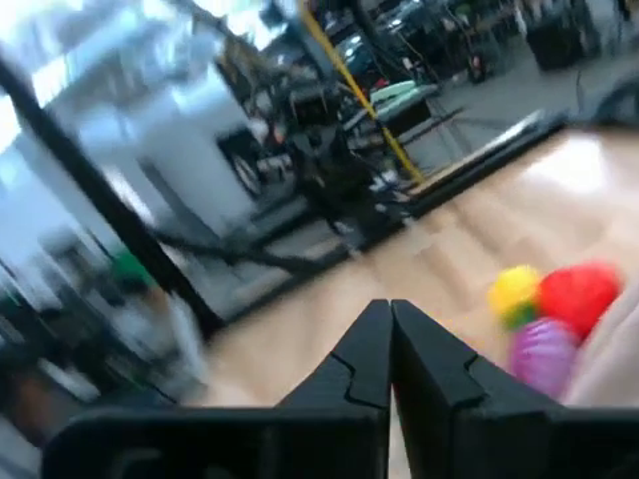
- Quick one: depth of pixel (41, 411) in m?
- approx. 1.843 m
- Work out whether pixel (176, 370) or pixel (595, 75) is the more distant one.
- pixel (595, 75)
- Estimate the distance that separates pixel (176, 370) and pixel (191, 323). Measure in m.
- approx. 0.101 m
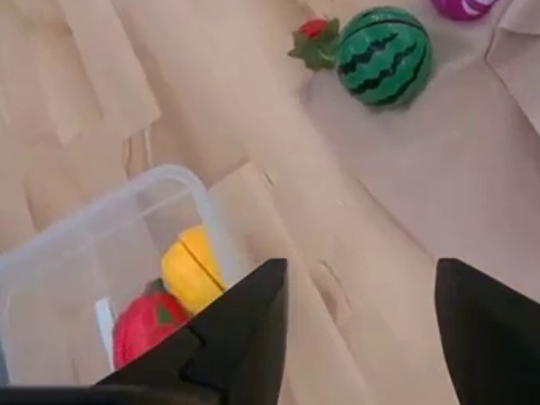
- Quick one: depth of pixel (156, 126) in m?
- approx. 0.422 m
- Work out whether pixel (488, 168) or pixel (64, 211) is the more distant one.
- pixel (64, 211)
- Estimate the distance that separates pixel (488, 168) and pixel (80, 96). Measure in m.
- approx. 0.342 m
